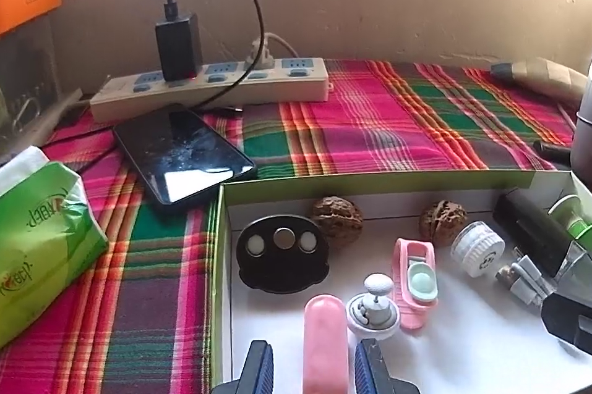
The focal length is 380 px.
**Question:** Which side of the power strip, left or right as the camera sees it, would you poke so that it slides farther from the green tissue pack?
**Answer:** Left

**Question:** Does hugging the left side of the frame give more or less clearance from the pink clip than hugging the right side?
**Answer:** More

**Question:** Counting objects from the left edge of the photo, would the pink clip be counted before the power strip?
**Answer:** No

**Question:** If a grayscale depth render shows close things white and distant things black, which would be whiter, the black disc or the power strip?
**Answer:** The black disc

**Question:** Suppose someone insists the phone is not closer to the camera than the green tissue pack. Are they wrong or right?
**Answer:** Right

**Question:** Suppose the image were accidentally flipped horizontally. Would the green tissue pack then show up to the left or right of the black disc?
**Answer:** Right

